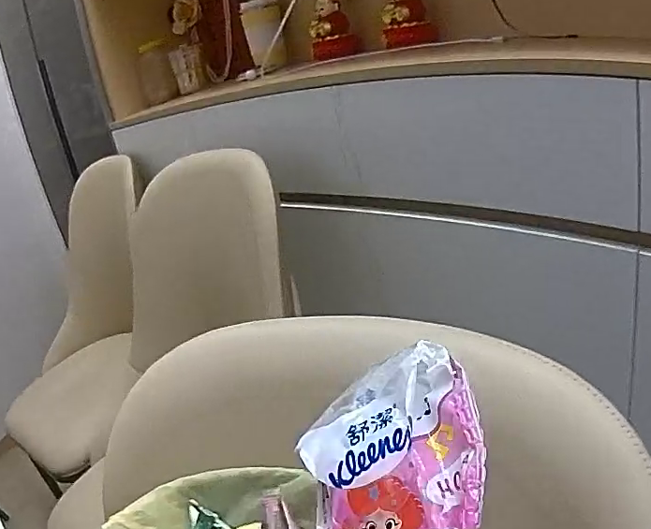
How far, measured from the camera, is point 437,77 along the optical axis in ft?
2.242

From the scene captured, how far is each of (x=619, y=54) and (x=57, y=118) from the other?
1615 millimetres

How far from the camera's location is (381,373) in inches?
6.18

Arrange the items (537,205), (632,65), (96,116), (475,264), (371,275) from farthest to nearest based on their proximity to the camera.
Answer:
(96,116) > (371,275) > (475,264) > (537,205) > (632,65)

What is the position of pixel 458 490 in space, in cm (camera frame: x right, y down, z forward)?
(3.1, 5.3, 12.6)

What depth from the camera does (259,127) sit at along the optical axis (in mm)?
978

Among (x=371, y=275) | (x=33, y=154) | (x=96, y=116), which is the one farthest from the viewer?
(x=33, y=154)

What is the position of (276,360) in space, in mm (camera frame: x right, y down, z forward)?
(-27, 51, 315)

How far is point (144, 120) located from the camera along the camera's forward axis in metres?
1.252

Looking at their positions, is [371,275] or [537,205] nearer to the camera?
[537,205]

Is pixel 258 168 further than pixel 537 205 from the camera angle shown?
Yes

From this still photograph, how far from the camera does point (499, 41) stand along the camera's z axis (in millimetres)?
801

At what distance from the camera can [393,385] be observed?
150mm

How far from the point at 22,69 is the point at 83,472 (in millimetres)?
1380

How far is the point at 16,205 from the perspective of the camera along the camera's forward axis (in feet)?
6.648

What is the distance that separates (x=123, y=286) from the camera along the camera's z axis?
1360mm

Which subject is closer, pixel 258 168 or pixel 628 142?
pixel 628 142

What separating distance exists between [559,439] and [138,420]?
0.253m

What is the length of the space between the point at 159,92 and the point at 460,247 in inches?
36.98

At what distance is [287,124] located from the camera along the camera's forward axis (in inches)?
36.24

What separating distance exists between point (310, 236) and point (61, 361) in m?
0.926

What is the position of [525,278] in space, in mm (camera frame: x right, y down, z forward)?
(251, 13, 710)

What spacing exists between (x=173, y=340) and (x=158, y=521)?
0.726 metres
